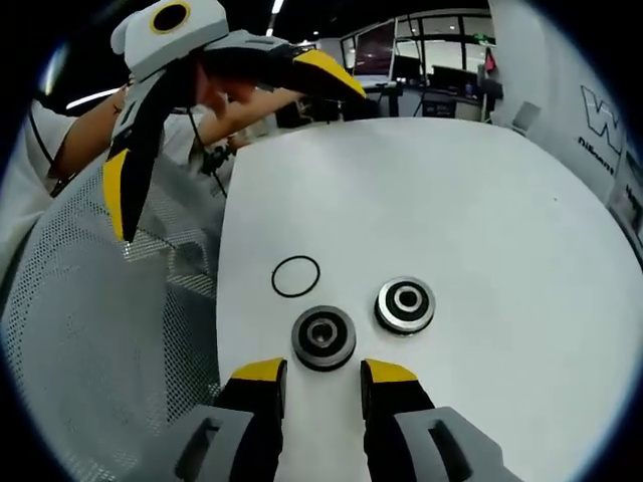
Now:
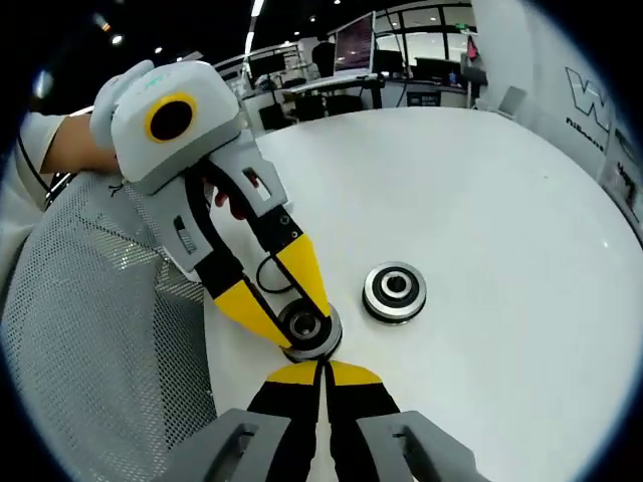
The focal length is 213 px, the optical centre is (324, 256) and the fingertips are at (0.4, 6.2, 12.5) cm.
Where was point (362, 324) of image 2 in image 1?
[374, 335]
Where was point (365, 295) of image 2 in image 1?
[378, 307]
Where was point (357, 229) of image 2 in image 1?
[371, 241]
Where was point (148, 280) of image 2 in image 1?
[159, 272]
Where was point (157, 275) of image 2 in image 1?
[169, 268]
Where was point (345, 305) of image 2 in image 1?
[358, 316]
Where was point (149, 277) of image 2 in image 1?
[161, 269]
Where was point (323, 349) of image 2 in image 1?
[338, 356]
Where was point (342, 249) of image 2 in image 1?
[356, 260]
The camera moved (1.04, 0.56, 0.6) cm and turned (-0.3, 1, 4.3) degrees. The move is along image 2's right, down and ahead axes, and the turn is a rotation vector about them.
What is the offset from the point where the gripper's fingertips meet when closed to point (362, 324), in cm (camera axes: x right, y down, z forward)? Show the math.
In image 1: (374, 335)
Lens distortion: too large to triangulate
Depth ≈ 13.7 cm
Right of the camera ≈ 2.5 cm
Down from the camera ≈ 4.6 cm
Offset = (right, down, depth) − fingertips = (2.5, 4.6, 13.7) − (0.4, 6.2, 12.5) = (2.1, -1.6, 1.2) cm
Would closing now pinch that exact spot? maybe
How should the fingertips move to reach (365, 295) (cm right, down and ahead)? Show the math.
In image 1: (378, 307)
Lens distortion: too large to triangulate
Depth ≈ 13.4 cm
Right of the camera = (x − centre x) × depth ÷ focal length = (365 − 324) × 13.4 ÷ 213 = 2.6 cm
Down from the camera = (y − centre y) × depth ÷ focal length = (295 − 256) × 13.4 ÷ 213 = 2.5 cm
Offset = (right, down, depth) − fingertips = (2.6, 2.5, 13.4) − (0.4, 6.2, 12.5) = (2.2, -3.7, 0.9) cm
Would closing now pinch that exact spot? no
